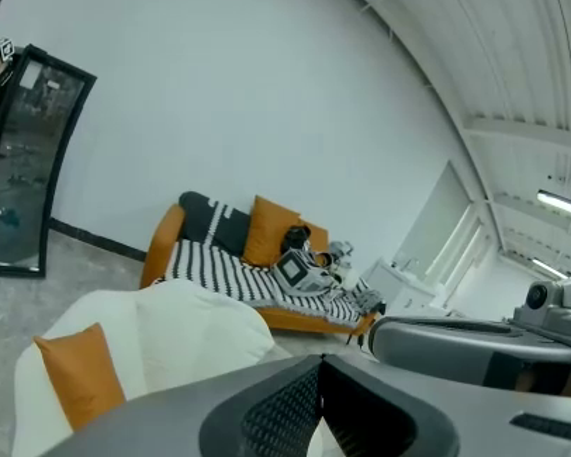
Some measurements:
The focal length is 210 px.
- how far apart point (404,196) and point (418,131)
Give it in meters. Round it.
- 0.7 metres
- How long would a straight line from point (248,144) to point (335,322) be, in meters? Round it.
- 1.4 metres
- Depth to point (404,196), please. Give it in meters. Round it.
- 2.2 metres
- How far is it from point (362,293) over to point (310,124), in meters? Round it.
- 1.5 metres
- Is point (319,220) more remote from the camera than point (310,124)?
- yes
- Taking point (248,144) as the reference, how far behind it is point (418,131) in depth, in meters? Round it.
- 0.4 metres
